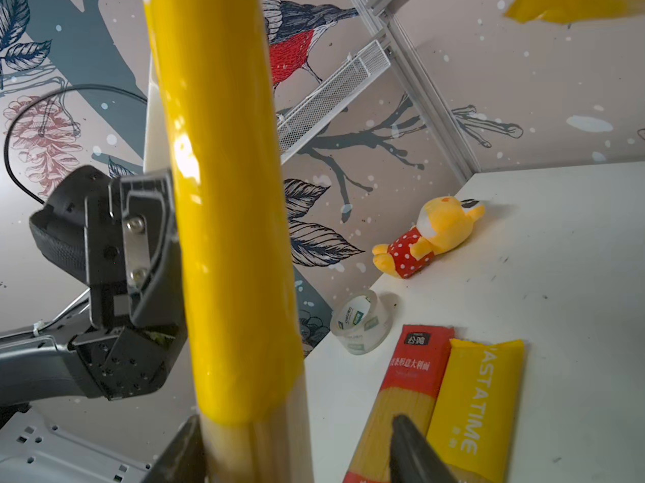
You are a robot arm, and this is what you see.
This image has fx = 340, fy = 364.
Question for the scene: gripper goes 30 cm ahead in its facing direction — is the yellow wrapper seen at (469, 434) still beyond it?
No.
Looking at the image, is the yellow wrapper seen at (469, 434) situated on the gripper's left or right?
Right.
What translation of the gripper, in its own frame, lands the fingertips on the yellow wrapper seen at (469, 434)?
Right 17.9 cm / down 24.5 cm / forward 16.6 cm.
